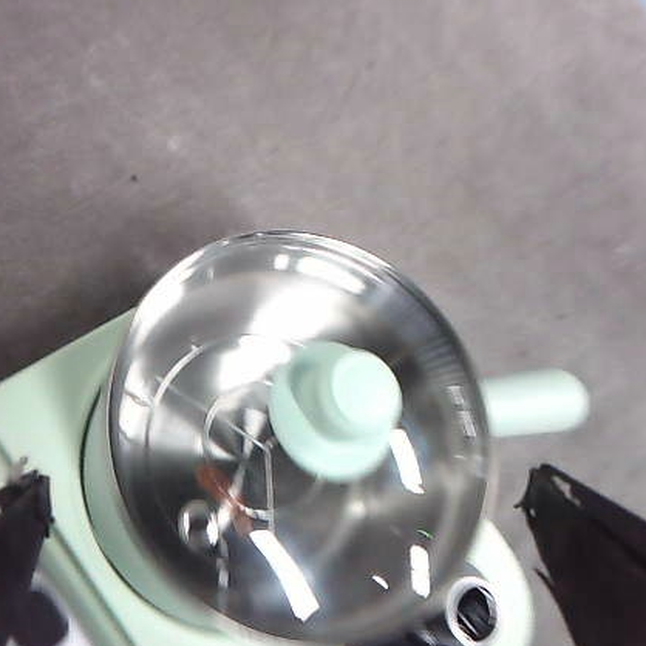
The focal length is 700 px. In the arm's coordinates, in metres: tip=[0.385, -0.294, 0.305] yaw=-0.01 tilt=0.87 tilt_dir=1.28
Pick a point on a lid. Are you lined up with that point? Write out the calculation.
Lid: at (300, 436)
Spot straight below the gripper: (174, 579)
Offset right in the image ≈ 0.037 m
Offset up in the image ≈ 0.044 m
Image right, in the arm's axes = (cos(yaw), sin(yaw)) = (cos(-0.01), sin(-0.01)) = (1.000, -0.010)
Image up, in the arm's axes = (-sin(yaw), cos(yaw)) = (0.010, 1.000)
Move = offset right · image right + offset up · image up = 0.037 · (1.000, -0.010) + 0.044 · (0.010, 1.000) = (0.037, 0.044) m
Target = tip + move = (0.385, -0.294) + (0.037, 0.044) = (0.422, -0.250) m
Length of the move = √(0.037² + 0.044²) = 0.057 m
Lined up (within 0.02 m)? 0.057 ≥ 0.02, so no
